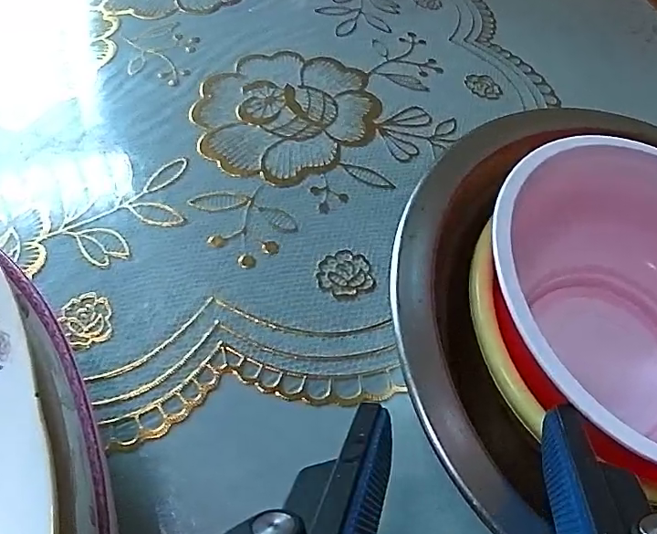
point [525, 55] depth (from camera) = 305 mm.
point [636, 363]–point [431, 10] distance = 255 mm.
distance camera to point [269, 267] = 199 mm.
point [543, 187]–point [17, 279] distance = 157 mm.
